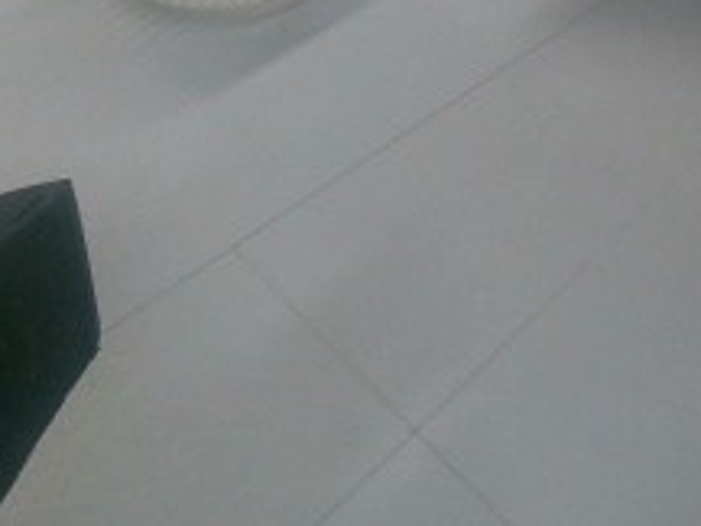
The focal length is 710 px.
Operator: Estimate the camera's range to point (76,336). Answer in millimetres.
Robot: The depth is 85 millimetres.
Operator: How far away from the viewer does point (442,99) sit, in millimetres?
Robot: I'd estimate 309 millimetres.
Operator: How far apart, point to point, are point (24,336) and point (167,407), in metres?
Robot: It's about 0.155 metres.
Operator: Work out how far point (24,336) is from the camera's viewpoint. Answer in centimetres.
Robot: Somewhere near 7.5 centimetres.
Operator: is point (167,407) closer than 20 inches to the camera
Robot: yes
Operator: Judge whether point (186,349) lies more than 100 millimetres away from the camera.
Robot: yes
